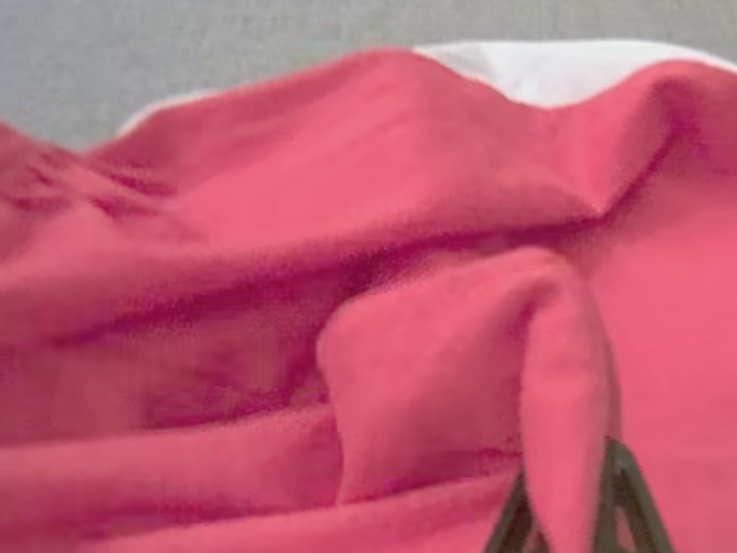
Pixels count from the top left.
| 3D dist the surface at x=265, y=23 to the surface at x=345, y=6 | 2.8 centimetres. |
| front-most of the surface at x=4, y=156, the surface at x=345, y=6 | The surface at x=4, y=156. |
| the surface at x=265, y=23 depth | 26.5 centimetres. |
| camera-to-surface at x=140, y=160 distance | 16.8 centimetres. |
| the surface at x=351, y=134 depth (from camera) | 15.8 centimetres. |
